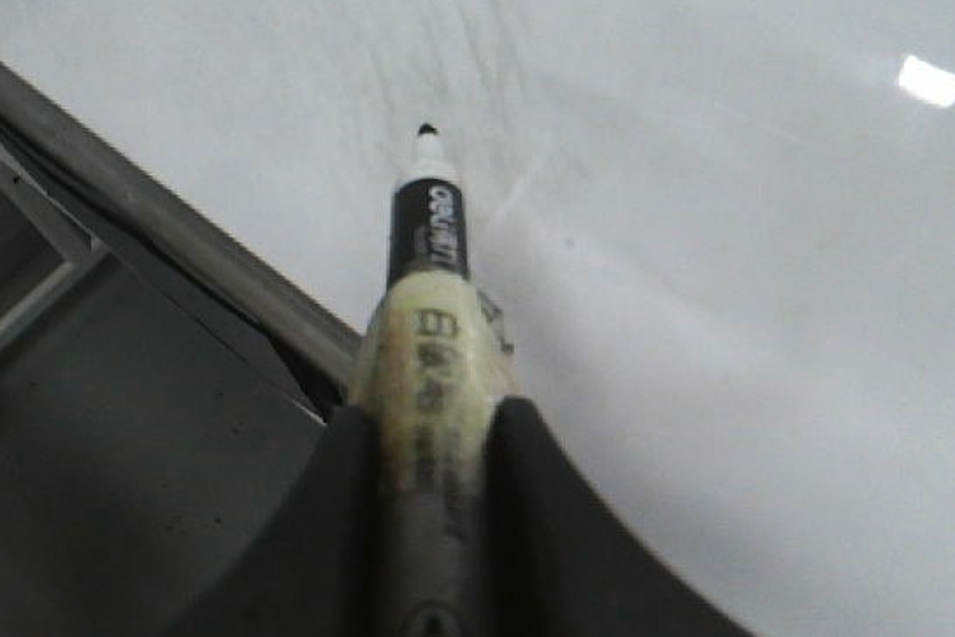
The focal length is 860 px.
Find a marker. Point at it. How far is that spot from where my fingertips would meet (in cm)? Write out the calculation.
Where the fingertips would meet: at (431, 469), depth ≈ 11.7 cm
Marker: at (432, 376), depth ≈ 11.8 cm
Ahead = object depth - fingertip depth = 11.8 - 11.7 = 0.1 cm
Right of the fingertips ≈ 0.0 cm
Down from the fingertips ≈ -1.3 cm
Straight-line distance = √(ahead² + right² + down²) = √(0.1² + 0.0² + (-1.3)²) = 1.3 cm
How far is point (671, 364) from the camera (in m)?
0.228
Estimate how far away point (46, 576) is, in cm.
112.5
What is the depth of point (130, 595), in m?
1.097
